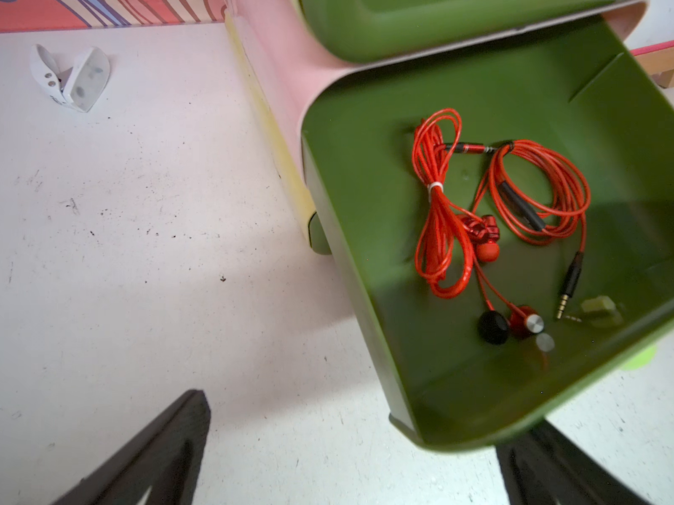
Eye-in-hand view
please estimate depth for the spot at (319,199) around 120mm
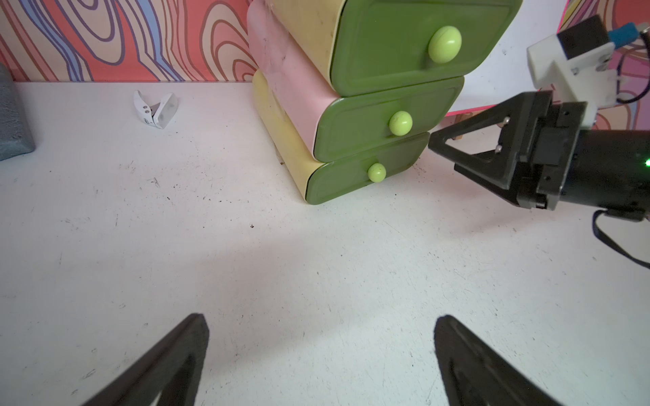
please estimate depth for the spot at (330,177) around 270mm
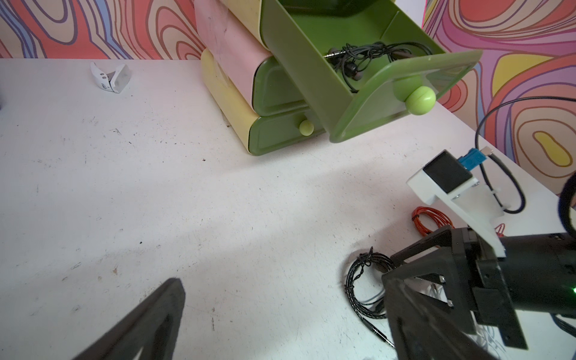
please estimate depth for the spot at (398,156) around 413mm
